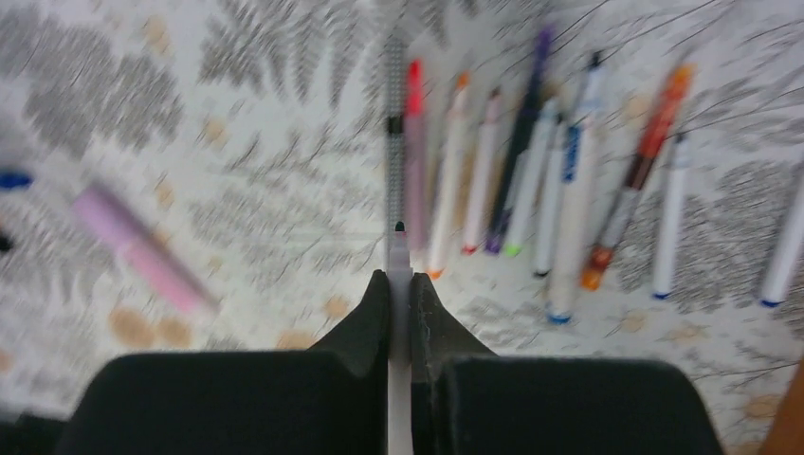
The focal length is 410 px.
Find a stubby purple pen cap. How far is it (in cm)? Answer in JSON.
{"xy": [99, 209], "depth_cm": 26.7}
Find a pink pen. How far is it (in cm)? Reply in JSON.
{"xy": [118, 229], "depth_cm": 26.8}
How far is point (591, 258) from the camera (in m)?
0.217
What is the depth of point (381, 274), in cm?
14.3
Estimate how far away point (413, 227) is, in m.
0.228
